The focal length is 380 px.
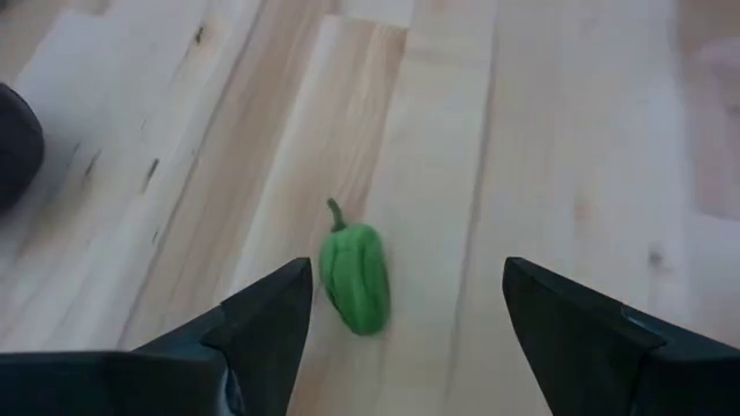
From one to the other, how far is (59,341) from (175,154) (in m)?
0.083

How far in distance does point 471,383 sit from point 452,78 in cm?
13.5

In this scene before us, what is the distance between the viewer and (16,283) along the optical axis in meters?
0.143

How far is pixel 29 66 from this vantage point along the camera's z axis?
0.179m

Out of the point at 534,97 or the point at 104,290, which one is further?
the point at 534,97

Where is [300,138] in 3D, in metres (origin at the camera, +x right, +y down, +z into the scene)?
(-0.033, -0.033, 0.168)

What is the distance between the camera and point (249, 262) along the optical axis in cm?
14.8

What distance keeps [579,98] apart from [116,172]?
0.701 feet

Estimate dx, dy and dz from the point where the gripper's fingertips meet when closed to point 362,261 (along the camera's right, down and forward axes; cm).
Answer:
(-1.4, -0.1, 2.3)

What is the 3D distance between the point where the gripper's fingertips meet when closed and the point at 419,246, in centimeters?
4.3

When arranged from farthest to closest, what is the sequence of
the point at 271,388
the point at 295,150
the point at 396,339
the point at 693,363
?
the point at 295,150 → the point at 396,339 → the point at 271,388 → the point at 693,363

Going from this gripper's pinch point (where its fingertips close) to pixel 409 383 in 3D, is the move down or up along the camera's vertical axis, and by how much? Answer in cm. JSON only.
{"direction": "down", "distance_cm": 4.3}

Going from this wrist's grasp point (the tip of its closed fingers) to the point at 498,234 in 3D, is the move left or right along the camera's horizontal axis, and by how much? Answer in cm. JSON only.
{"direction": "right", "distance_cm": 4.1}

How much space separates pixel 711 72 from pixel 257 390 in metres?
0.244

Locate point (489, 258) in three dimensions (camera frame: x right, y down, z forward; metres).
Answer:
(0.047, 0.019, 0.150)

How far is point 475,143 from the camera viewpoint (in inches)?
6.62

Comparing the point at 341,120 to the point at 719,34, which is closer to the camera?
the point at 341,120

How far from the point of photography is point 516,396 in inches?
5.23

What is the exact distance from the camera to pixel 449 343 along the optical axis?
139 mm

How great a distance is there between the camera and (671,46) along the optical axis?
190mm

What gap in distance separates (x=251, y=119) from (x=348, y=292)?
94 mm

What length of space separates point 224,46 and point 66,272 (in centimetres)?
12.2

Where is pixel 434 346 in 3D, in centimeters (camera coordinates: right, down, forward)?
(2.2, 5.0, 13.8)

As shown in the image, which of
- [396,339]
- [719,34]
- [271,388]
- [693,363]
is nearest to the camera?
[693,363]

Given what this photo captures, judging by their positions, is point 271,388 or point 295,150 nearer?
point 271,388

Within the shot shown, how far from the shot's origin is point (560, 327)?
7.9 centimetres

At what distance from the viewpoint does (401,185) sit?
0.527ft
